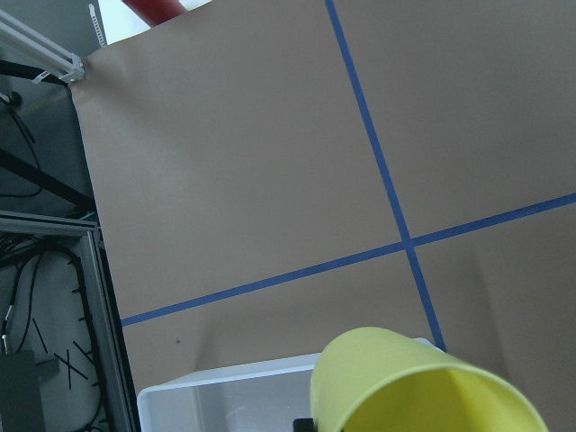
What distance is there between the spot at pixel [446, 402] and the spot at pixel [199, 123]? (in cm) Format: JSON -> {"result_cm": 47.3}
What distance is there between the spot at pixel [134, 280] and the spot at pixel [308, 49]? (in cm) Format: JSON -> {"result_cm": 38.5}
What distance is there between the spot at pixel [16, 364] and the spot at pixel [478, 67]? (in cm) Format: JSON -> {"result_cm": 146.9}
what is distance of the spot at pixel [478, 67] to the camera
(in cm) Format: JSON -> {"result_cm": 48.3}
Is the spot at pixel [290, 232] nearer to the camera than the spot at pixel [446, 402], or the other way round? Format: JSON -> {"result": "spot at pixel [446, 402]"}
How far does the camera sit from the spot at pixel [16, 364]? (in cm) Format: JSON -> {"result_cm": 128.6}
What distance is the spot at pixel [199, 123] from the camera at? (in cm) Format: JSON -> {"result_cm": 57.0}
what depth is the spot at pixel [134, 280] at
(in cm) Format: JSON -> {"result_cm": 57.3}
